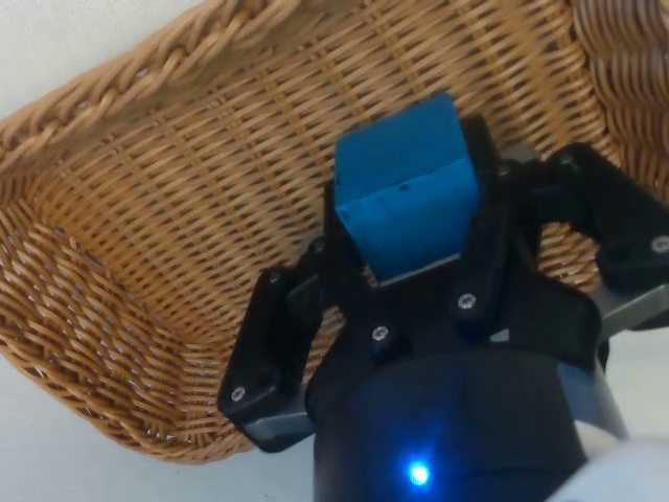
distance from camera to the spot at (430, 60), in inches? Roughly 9.8 in
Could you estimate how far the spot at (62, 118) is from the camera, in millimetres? Roughly 210 mm
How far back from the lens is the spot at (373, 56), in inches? Roughly 9.7 in
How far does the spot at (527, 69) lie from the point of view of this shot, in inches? Roughly 9.9 in
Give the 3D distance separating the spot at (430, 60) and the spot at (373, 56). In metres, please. Roughly 0.022 m
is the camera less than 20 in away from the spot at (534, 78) Yes
